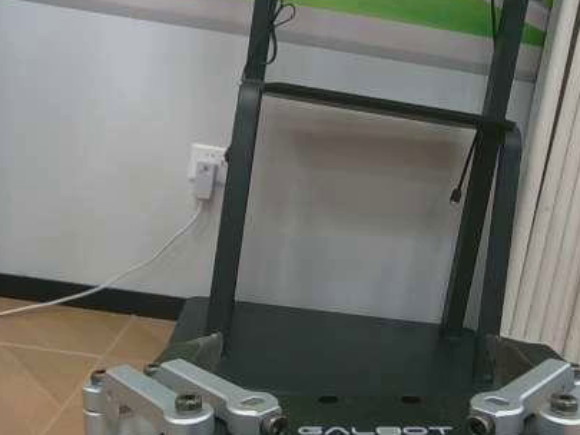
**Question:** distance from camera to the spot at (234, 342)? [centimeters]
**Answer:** Looks like 110.6 cm.

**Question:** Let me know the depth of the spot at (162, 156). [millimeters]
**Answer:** I'd estimate 1321 mm.

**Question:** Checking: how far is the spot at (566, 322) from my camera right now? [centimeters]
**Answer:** The depth is 121.9 cm.

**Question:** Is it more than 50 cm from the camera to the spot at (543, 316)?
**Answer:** yes

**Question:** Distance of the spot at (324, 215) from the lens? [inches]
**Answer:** About 52.6 in from the camera.

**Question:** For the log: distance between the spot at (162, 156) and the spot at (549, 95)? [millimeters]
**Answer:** Best guess: 864 mm.

